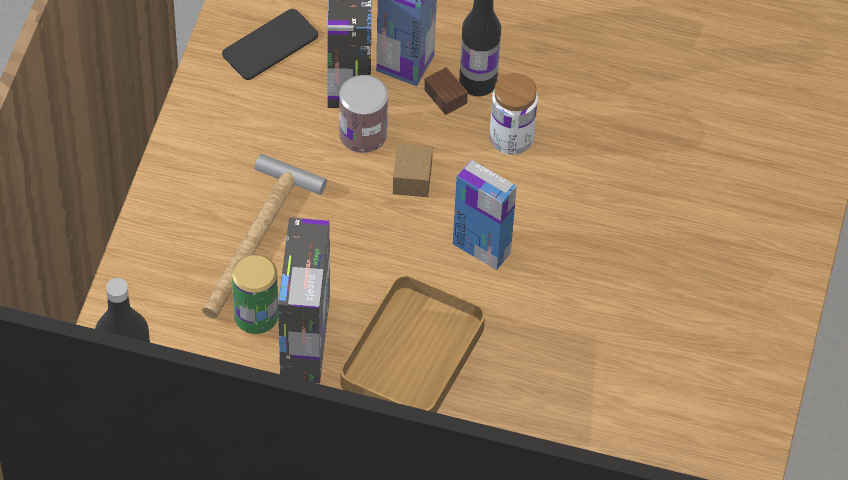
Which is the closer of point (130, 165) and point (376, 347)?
point (376, 347)

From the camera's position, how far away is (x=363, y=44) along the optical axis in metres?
4.554

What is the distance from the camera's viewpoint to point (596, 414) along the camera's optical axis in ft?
14.410

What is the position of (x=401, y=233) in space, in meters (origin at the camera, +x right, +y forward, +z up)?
(-0.034, 4.561, 0.010)

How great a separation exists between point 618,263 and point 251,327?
0.566m

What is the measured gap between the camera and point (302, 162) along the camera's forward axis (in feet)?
15.191

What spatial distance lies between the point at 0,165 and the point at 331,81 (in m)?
0.522

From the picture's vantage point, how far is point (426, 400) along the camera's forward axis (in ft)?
14.418

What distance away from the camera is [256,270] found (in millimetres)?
4372

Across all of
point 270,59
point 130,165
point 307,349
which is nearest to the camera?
point 307,349

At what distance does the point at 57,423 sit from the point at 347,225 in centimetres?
65.7

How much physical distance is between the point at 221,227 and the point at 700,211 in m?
0.732

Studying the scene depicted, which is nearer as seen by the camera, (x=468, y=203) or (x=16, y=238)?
(x=468, y=203)

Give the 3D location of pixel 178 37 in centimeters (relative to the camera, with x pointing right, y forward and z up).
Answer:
(-48.4, 592.1, 39.9)

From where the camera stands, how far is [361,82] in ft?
15.031

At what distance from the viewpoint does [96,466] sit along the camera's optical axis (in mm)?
4183

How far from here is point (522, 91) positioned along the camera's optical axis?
14.951ft
